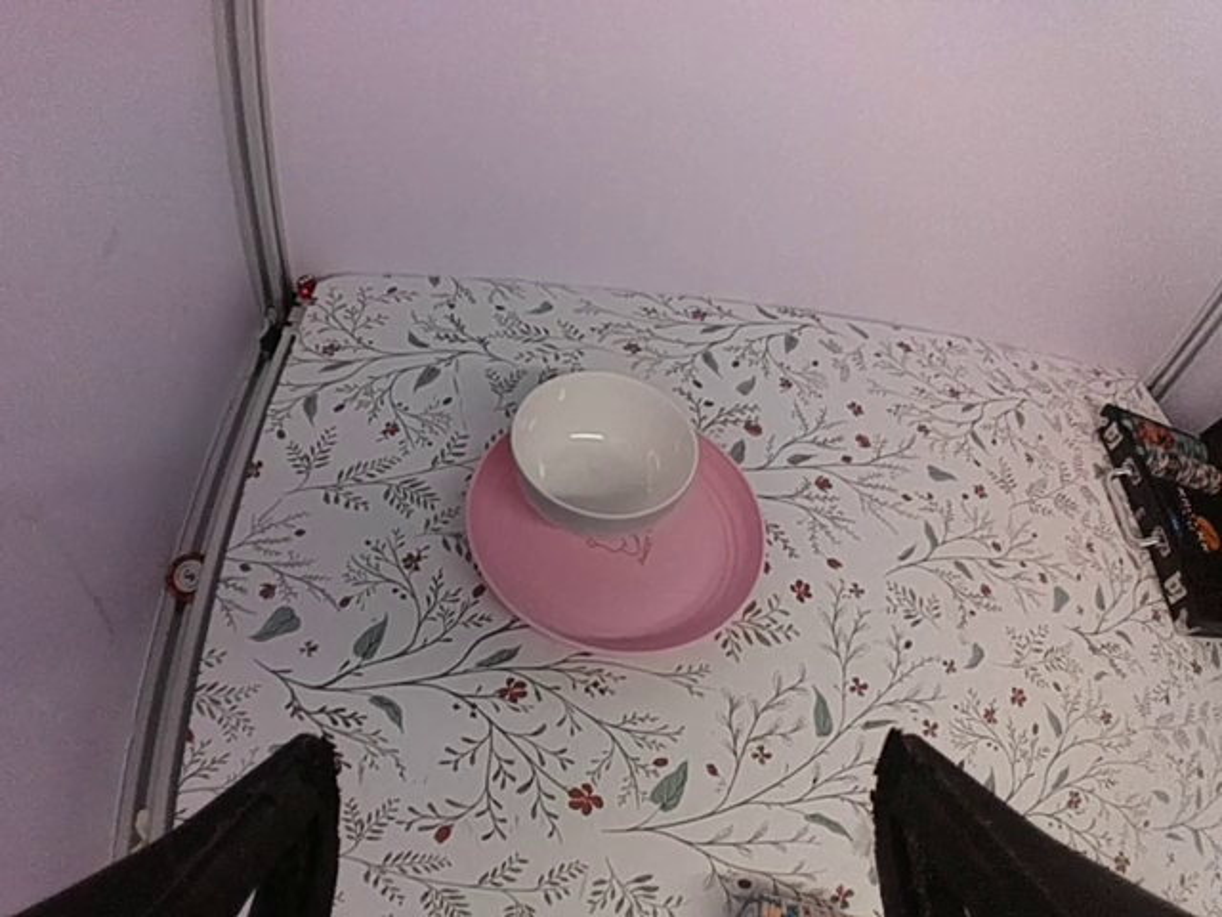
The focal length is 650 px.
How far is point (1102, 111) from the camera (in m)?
0.454
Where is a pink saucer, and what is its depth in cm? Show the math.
Location: (652, 591)
Edge pixels: (472, 545), (762, 545)
Size in pixels = 762 − 472 = 290 px
Actual size ≈ 19.3 cm
Depth = focal length × actual size ÷ size in pixels = 650 × 19.3 ÷ 290 = 43.3 cm
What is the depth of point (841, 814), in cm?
33.4
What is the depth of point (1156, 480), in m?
0.544
